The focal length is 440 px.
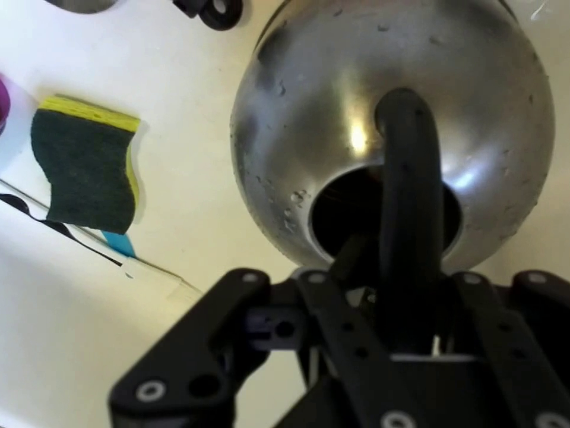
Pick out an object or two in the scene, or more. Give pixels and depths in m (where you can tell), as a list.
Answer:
- dark arched handle [408,166]
- sponge [84,164]: 0.350 m

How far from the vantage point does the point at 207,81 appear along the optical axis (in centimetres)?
31.9

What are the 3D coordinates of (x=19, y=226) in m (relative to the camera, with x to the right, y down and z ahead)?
(-0.263, 0.013, 0.432)

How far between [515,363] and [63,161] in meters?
0.351

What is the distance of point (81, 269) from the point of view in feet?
1.525

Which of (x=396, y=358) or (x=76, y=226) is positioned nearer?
(x=396, y=358)

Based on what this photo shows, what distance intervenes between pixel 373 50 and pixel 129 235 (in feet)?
1.086

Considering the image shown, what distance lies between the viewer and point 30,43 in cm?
31.2

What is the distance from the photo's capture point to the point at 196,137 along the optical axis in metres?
0.352

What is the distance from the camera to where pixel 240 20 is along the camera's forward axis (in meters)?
0.287

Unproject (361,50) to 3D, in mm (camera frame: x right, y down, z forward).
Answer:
(32, -69, 183)

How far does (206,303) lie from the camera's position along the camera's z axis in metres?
0.112

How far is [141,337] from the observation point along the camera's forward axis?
510 mm

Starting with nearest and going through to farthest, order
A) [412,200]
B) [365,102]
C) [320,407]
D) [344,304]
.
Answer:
1. [320,407]
2. [344,304]
3. [412,200]
4. [365,102]

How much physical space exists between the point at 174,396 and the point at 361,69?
0.483ft

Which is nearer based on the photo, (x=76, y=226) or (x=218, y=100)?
(x=218, y=100)

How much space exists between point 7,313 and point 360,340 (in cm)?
43.6

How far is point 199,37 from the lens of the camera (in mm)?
298
